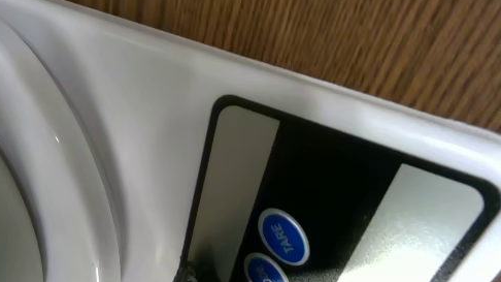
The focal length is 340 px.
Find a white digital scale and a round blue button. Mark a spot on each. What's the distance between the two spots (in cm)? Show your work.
White digital scale: pixel (149, 128), depth ≈ 8.8 cm
Round blue button: pixel (280, 230), depth ≈ 7.9 cm
Gap in the image plane ≈ 4.1 cm
Depth gap = 8.8 − 7.9 = 0.9 cm
Distance = √(gap in the image plane² + depth gap²) = √(4.1² + 0.9²) = 4.2 cm
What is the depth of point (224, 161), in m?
0.079
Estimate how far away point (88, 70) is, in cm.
9.4
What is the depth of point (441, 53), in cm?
6.7
